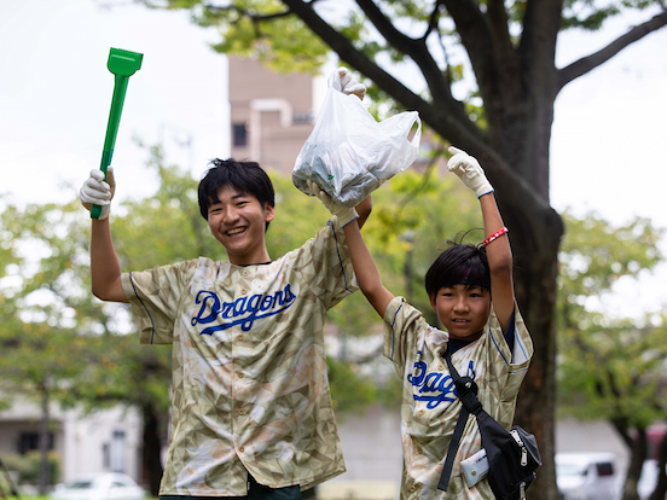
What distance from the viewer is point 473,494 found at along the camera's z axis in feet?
8.03

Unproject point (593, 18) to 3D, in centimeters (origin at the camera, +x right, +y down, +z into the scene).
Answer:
(209, -186, 606)

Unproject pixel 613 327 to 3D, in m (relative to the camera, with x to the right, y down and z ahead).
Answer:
(5.39, 1.50, 14.52)

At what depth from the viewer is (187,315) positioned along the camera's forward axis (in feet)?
9.35

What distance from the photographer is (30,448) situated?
3109cm

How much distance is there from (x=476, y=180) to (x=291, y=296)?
2.62 feet

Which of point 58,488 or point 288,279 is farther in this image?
point 58,488

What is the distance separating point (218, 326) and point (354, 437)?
79.5 ft

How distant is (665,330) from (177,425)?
13.5m

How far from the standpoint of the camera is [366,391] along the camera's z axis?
591 inches

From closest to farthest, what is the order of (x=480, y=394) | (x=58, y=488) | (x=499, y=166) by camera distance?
(x=480, y=394) < (x=499, y=166) < (x=58, y=488)

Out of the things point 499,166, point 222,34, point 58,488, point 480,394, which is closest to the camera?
point 480,394

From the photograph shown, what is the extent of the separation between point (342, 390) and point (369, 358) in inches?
57.7

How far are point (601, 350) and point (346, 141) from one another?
13.1 meters

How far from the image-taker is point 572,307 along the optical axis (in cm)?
1439

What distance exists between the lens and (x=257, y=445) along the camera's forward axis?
263 cm

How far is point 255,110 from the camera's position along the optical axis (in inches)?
1461

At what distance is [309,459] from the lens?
2.72 metres

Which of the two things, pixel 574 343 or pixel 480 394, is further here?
pixel 574 343

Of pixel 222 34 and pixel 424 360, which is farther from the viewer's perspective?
pixel 222 34

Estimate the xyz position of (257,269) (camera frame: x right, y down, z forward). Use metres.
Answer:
(-0.29, 0.08, 2.89)

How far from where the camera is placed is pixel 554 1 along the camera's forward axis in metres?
5.04

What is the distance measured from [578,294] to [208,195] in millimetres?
12714
